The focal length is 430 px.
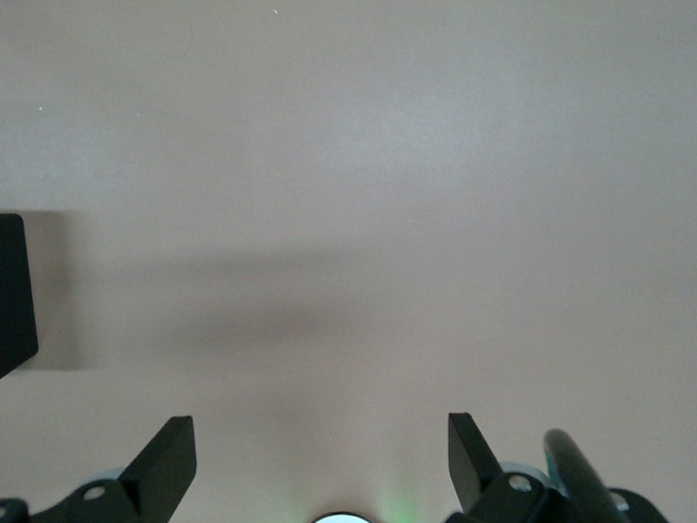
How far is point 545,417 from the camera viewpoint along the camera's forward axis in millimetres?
687

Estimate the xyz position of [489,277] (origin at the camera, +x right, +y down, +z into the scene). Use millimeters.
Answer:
(213, 24, 648)

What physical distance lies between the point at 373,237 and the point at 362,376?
0.728 feet

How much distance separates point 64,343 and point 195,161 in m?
0.363

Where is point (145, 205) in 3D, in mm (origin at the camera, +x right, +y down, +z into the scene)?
(-302, -84, 639)

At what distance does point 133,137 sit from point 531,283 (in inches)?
24.66

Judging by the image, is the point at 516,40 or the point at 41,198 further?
the point at 41,198

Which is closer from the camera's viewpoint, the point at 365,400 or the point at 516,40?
the point at 516,40

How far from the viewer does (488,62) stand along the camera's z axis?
594 mm

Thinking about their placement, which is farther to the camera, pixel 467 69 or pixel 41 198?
pixel 41 198

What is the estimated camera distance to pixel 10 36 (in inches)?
23.63

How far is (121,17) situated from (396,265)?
520 mm

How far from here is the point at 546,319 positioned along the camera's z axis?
2.159 feet

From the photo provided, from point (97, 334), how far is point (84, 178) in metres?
0.242

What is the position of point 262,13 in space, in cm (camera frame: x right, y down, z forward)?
(-11.8, -34.0, 58.9)

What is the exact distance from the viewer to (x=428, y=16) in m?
0.585

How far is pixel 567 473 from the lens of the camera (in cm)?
16.4

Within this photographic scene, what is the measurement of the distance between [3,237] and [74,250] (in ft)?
0.280

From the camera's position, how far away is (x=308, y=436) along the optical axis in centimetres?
70.2

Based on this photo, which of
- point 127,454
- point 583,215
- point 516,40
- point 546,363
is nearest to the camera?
point 516,40

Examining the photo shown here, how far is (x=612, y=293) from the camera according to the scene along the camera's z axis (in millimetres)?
648

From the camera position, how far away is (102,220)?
64.4 cm

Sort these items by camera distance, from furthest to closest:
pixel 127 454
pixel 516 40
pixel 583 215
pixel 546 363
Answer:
pixel 127 454
pixel 546 363
pixel 583 215
pixel 516 40
